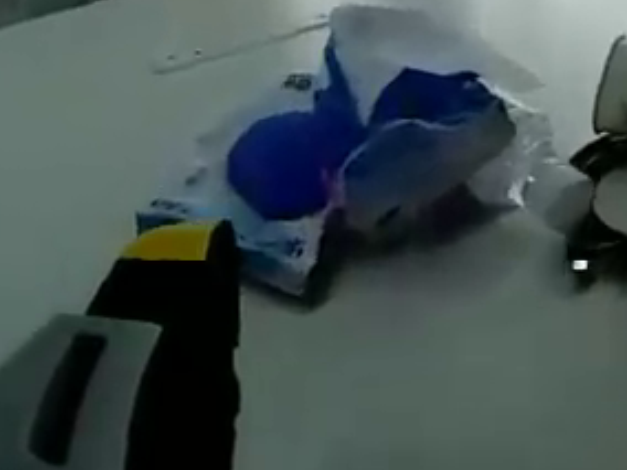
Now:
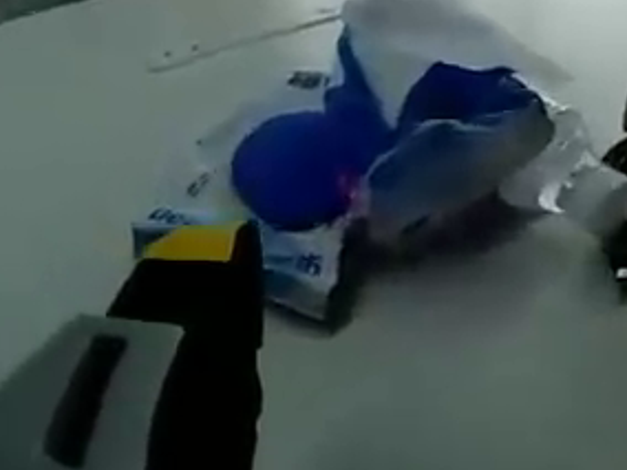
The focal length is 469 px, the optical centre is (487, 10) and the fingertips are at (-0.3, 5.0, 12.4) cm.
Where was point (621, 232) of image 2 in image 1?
[581, 227]
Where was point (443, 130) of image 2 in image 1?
[409, 129]
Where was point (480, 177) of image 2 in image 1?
[446, 172]
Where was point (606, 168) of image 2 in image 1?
[566, 167]
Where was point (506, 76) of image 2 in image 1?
[471, 80]
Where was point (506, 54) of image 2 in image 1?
[475, 60]
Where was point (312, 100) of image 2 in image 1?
[302, 101]
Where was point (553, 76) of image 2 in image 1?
[521, 80]
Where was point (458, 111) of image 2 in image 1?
[424, 112]
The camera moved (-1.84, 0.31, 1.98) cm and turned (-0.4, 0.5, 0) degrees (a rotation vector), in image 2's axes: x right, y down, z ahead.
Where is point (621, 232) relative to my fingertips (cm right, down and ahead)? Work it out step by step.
Same point in image 1: (581, 227)
Lens distortion: too large to triangulate
Depth by eye: about 20.1 cm
Right of the camera: about 6.4 cm
Down from the camera: about 10.7 cm
From the fingertips = (right, down, depth) - fingertips = (6.4, 10.7, 20.1) - (-0.3, 5.0, 12.4) = (6.7, 5.7, 7.7) cm
Would the fingertips close on that exact spot? no
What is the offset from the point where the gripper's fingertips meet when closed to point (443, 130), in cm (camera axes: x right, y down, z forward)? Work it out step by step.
Same point in image 1: (409, 129)
Lens distortion: small
Without the rotation = (409, 129) rotated by (0.4, -0.5, 0) degrees = (405, 126)
Parallax in x = 405 - 443 = -38 px
Pixels from centre = 405 - 487 = -82 px
Depth = (focal length * move right - pixels from centre * move ahead) / parallax = (469 * (-1.84) - (-82) * 1.98) / (-38) = (-862.96 - (-162.36)) / (-38) = -700.6 / (-38) = 18.4 cm
Right of the camera = (x - centre x) * depth / focal length = (443 - 487) * 18.4 / 469 = -1.7 cm
Down from the camera = (y - centre y) * depth / focal length = (130 - 10) * 18.4 / 469 = 4.7 cm
From the fingertips = (right, down, depth) - fingertips = (-1.7, 4.7, 18.4) - (-0.3, 5.0, 12.4) = (-1.4, -0.3, 6.0) cm
Would the fingertips close on that exact spot? no
